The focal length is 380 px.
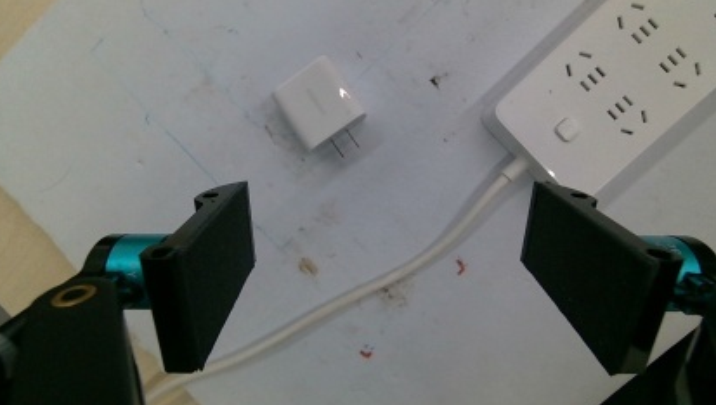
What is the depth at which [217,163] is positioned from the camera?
0.922ft

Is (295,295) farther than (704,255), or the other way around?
(295,295)

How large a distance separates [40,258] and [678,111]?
466mm

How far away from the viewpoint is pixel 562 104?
23.7 centimetres

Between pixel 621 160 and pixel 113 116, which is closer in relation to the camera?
pixel 621 160

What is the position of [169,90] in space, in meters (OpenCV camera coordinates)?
(-0.142, -0.084, 0.280)

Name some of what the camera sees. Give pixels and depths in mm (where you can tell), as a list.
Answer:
- white power strip (621, 89): 236 mm
- small white plug adapter (319, 101): 253 mm
- white cord (396, 279)

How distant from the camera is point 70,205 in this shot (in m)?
0.289

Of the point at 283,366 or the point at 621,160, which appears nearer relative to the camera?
the point at 621,160

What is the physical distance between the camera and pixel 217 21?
27.5 cm

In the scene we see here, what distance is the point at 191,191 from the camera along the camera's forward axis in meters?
0.283

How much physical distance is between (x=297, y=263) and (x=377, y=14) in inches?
7.53

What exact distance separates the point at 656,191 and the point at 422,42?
197 millimetres

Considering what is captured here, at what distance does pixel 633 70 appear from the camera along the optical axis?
235 millimetres

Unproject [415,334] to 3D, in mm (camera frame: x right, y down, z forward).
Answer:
(42, 99, 280)

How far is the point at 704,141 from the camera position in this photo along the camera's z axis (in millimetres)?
263

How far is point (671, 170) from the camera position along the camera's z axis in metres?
0.265
